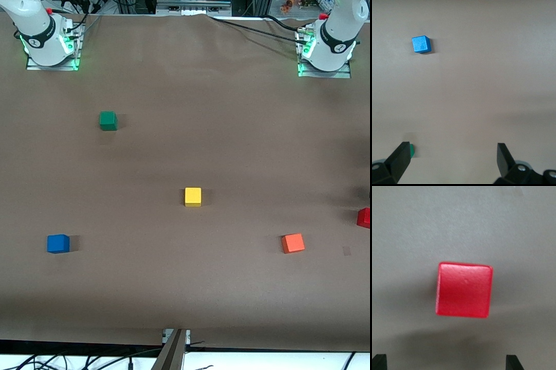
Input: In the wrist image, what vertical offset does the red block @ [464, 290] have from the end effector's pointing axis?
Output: Up 54 millimetres.
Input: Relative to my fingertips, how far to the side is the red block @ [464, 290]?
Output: Right 14 millimetres.
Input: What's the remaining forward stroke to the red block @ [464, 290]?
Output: 23 millimetres.
